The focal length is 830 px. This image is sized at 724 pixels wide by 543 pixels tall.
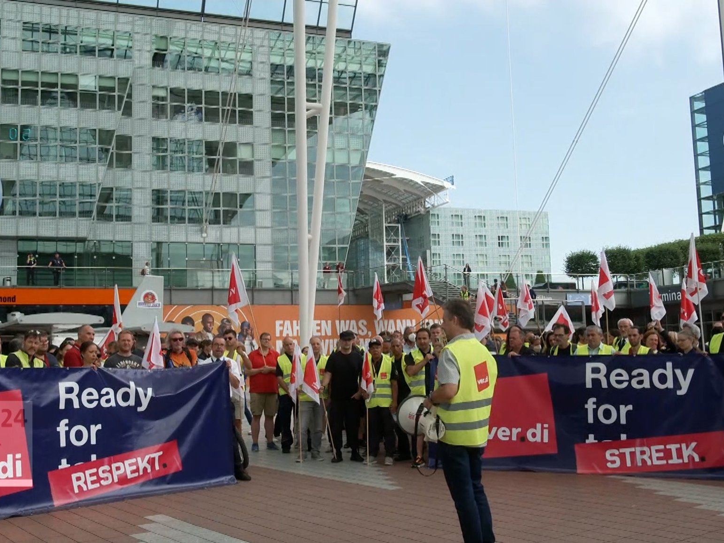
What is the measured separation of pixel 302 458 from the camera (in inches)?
507

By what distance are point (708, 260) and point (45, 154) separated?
129ft

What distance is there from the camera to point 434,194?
197 feet

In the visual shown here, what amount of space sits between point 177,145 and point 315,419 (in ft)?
107

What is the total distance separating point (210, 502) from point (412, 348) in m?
6.82

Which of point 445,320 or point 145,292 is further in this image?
point 145,292

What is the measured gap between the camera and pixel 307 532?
7.51m

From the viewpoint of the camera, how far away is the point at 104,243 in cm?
4169

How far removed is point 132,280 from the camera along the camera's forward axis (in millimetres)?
39177

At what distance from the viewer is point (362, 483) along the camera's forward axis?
10.3 m

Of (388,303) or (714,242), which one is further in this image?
(714,242)

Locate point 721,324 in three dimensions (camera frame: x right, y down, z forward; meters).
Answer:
(5.58, 0.83, 13.13)

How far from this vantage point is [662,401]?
10319 mm

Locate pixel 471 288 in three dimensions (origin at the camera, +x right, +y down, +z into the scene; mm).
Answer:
(5177, 827, 39631)

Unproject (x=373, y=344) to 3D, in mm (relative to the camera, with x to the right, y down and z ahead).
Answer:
(167, 1092, 12437)

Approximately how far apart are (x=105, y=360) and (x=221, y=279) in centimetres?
2952

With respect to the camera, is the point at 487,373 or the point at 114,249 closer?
the point at 487,373

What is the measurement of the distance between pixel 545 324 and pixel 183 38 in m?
23.8

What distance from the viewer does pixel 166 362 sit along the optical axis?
12568 mm

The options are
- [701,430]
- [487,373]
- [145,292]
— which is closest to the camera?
[487,373]

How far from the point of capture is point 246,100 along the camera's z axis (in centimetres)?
4461

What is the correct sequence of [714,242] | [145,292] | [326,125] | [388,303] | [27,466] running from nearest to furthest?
[27,466]
[326,125]
[145,292]
[388,303]
[714,242]

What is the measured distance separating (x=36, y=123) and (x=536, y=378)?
36372 millimetres
